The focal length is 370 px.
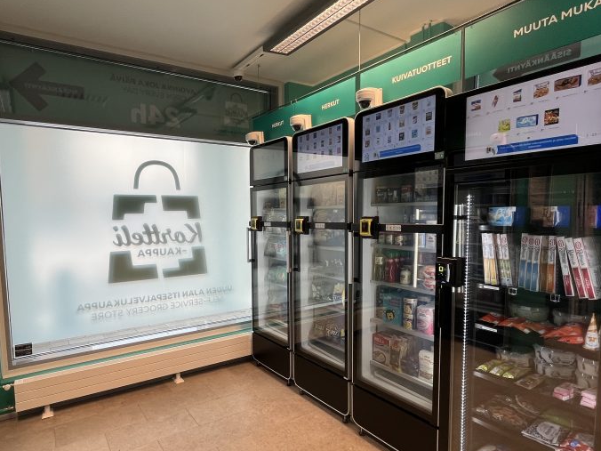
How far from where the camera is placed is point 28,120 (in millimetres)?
3064

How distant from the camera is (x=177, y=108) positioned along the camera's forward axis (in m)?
3.92

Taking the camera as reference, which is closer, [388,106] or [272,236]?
[388,106]

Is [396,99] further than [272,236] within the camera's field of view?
No

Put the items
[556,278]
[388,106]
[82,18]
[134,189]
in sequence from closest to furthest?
1. [556,278]
2. [388,106]
3. [82,18]
4. [134,189]

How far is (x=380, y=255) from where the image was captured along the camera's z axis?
2.89 metres

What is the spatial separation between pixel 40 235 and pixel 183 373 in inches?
77.8

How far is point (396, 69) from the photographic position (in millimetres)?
2760

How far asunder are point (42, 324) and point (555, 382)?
3851 millimetres

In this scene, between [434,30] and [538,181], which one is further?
[434,30]

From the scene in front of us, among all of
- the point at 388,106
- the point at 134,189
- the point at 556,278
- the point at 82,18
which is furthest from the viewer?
the point at 134,189

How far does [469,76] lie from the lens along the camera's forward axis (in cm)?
228

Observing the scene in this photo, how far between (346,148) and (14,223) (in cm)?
290

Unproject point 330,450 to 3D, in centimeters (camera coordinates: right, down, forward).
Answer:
(20, 164, 262)

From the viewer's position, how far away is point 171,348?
367cm

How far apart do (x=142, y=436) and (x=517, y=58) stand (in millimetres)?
3521

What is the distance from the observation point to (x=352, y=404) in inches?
113

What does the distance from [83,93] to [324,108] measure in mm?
2268

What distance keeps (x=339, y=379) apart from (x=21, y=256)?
2.96m

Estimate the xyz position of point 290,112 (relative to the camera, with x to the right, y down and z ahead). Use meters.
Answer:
(-0.13, -1.15, 3.87)

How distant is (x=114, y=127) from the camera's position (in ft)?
11.5

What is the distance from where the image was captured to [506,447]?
2196mm

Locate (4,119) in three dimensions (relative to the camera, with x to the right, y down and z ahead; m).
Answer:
(-2.52, -0.89, 2.95)
